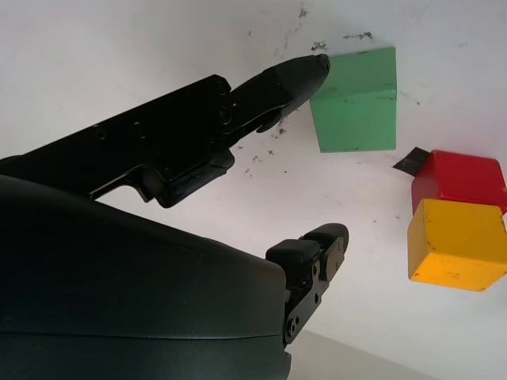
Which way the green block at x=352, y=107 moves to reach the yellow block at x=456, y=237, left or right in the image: right.
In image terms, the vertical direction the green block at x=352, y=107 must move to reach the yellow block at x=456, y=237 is down.
